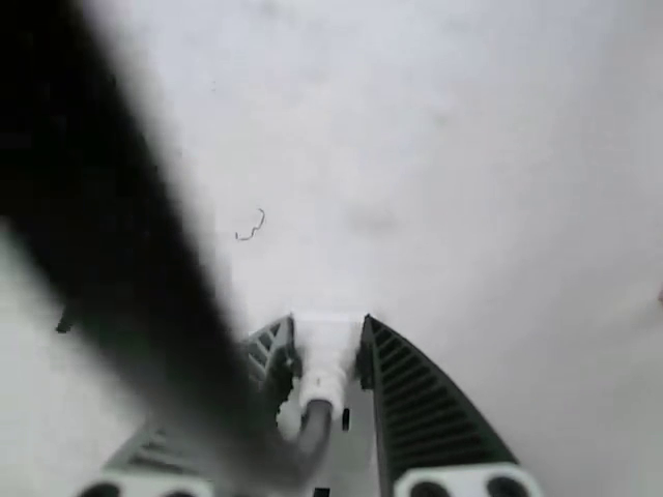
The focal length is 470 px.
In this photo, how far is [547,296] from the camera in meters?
0.139

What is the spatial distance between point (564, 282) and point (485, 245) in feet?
0.081

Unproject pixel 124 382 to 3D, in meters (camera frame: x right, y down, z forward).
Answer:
(-0.066, 0.047, 0.159)

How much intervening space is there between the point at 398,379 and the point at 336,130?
73 millimetres

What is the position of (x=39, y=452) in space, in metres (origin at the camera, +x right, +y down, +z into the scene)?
(-0.100, 0.075, 0.167)

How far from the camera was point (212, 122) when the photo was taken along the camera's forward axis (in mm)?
142

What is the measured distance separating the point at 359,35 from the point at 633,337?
118 mm

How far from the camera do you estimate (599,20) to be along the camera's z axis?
127mm

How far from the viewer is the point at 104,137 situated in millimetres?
146

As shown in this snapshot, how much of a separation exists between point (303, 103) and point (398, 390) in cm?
8.5

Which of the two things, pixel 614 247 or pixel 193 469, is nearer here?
pixel 193 469

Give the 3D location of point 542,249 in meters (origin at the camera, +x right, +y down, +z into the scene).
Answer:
(0.064, 0.002, 0.137)

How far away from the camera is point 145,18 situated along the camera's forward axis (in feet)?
0.458

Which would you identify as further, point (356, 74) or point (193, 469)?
point (356, 74)

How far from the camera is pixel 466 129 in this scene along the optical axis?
0.443 feet

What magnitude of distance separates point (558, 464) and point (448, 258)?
0.073m

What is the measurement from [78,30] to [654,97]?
0.545ft

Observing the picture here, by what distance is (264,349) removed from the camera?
114mm

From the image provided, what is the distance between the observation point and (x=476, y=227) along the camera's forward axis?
0.138 metres

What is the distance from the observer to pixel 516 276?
0.455ft
